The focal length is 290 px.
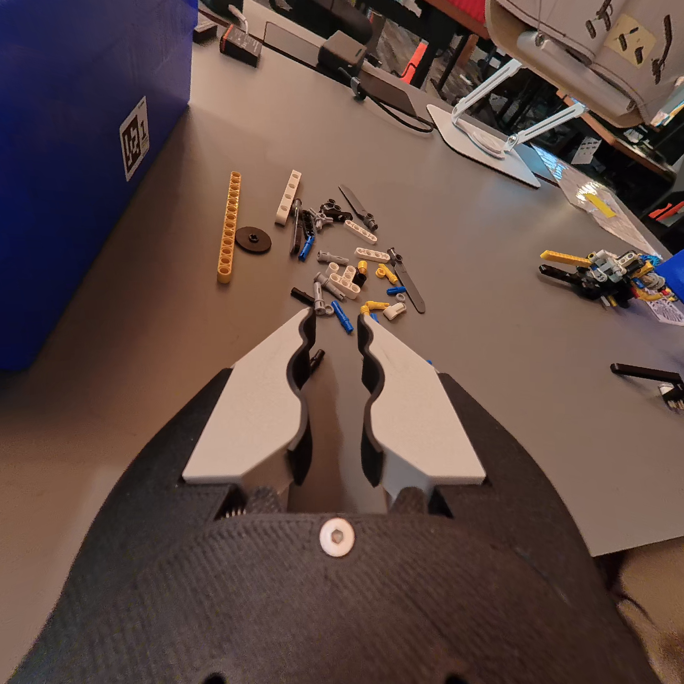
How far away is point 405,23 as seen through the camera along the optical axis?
4.338ft

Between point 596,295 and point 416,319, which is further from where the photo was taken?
point 596,295

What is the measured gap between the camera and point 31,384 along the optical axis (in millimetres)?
113

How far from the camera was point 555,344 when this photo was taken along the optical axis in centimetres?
27.7

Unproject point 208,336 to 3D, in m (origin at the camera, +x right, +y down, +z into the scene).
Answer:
(-0.070, -0.003, 0.151)

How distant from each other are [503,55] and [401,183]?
4405 millimetres

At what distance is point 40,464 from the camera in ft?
0.337

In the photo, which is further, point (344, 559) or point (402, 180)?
point (402, 180)

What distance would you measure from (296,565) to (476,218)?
409mm

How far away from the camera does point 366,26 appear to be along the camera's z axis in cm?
179.3

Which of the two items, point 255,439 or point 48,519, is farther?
point 48,519

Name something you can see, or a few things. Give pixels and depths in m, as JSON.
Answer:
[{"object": "blue pin", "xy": [342, 315], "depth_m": 0.187}, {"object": "small black pin", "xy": [317, 359], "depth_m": 0.164}, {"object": "grey table", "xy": [481, 333], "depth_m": 0.243}, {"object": "long yellow beam", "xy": [229, 226], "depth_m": 0.190}]

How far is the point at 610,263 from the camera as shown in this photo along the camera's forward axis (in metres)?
0.348

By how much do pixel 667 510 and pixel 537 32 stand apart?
50.9cm

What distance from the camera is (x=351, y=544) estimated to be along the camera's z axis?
0.167 ft

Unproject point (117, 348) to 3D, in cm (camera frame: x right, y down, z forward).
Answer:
(-10.3, 0.3, 13.2)

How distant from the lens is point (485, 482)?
0.207 feet

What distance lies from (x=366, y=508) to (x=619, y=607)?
0.229m
